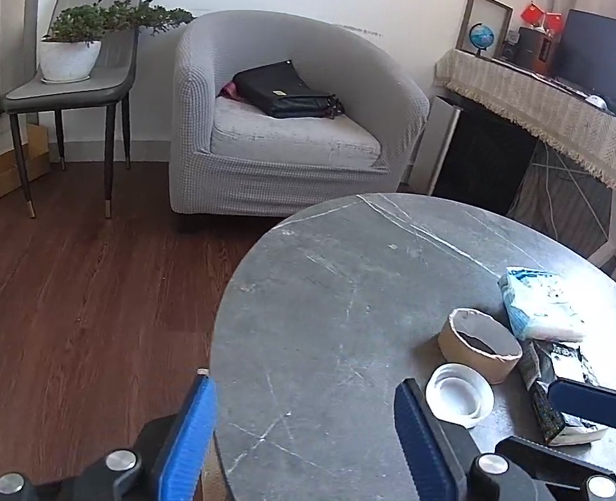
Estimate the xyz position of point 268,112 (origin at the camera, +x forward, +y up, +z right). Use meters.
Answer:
(1.139, 0.416, -0.117)

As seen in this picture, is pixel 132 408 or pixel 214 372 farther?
pixel 132 408

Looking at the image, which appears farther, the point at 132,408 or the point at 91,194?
the point at 91,194

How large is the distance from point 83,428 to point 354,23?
5.299ft

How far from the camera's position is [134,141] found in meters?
1.516

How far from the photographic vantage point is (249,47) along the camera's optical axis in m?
1.272

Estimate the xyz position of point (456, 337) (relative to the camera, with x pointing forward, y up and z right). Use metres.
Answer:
(0.224, -0.051, 0.090)

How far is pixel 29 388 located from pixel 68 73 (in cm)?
95.2

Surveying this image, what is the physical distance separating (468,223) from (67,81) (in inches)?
49.37

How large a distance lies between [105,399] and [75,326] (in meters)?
0.230

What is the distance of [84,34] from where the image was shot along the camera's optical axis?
886 millimetres

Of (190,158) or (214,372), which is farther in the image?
(190,158)

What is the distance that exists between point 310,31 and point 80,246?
1.083 metres

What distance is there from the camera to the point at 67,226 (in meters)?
1.121

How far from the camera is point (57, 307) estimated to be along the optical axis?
0.842m

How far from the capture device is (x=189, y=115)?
2.980ft

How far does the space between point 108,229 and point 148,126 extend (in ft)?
1.855

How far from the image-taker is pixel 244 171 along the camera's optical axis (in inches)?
40.62

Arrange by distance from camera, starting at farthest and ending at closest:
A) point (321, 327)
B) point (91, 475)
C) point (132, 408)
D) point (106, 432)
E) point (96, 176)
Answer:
point (96, 176) → point (132, 408) → point (106, 432) → point (321, 327) → point (91, 475)

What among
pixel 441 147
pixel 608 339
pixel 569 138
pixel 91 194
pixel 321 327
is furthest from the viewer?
pixel 441 147

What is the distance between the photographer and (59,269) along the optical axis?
0.952 meters

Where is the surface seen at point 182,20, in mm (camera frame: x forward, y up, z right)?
(1143, 792, -420)

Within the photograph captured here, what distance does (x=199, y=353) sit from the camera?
32.75 inches
